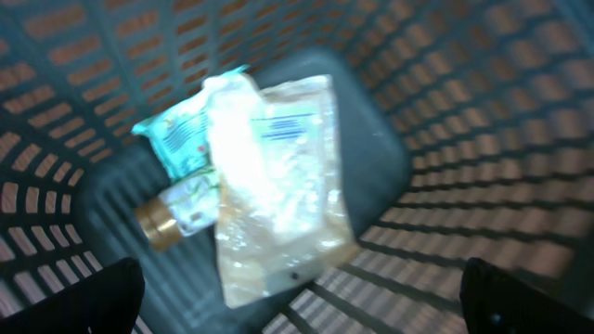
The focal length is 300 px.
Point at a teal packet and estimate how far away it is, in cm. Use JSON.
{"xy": [174, 130], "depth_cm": 28.4}
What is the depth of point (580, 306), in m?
0.148
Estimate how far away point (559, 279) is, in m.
0.166
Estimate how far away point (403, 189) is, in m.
0.392
